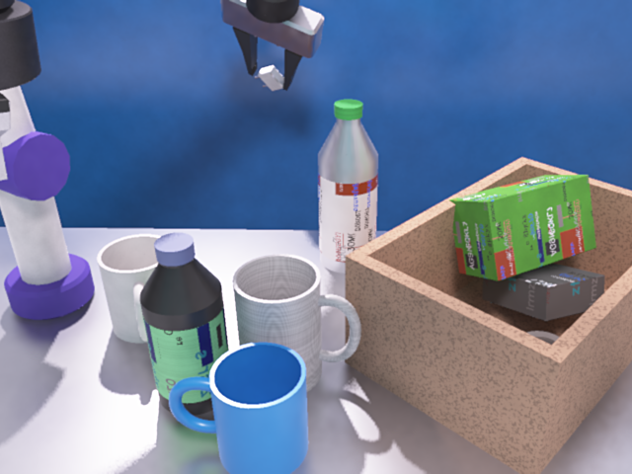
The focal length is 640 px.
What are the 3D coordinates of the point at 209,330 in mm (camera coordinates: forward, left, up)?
(520, 86, -75)

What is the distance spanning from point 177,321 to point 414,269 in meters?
0.233

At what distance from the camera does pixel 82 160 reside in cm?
115.8

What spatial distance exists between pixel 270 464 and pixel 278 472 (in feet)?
0.043

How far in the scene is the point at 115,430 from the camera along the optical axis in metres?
0.542

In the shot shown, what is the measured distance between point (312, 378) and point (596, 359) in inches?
9.51

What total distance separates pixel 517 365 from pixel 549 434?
6.4 cm

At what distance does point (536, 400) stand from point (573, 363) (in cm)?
3.7

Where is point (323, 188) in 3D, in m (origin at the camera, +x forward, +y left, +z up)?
(0.701, -0.008, 0.054)

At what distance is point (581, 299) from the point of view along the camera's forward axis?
23.78 inches

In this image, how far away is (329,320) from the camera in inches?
26.13

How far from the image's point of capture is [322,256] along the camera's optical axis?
2.463 feet

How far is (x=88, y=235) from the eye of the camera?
0.828m

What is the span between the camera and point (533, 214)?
603mm

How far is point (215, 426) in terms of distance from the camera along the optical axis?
1.626ft

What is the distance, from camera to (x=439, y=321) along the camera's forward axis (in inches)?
19.35

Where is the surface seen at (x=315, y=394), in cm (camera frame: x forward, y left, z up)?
(57.1, 0.0, -14.1)
